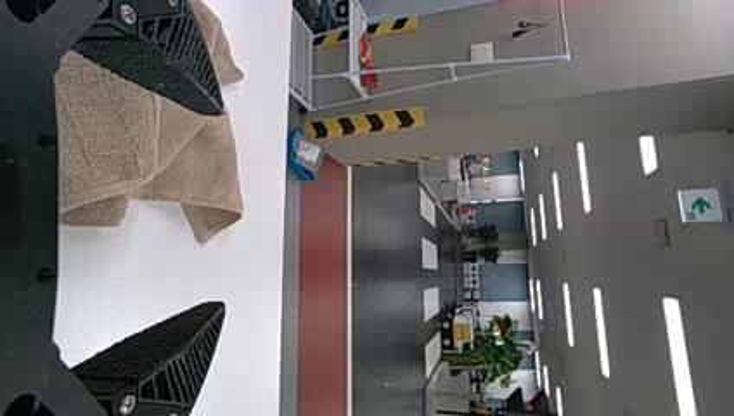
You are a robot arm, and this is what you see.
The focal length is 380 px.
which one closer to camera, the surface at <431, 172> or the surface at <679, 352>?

the surface at <679, 352>

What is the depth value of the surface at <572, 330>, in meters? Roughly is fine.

around 7.4 m

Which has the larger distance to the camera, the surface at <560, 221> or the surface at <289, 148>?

the surface at <560, 221>

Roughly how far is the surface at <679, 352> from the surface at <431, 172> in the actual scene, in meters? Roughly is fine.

around 4.7 m

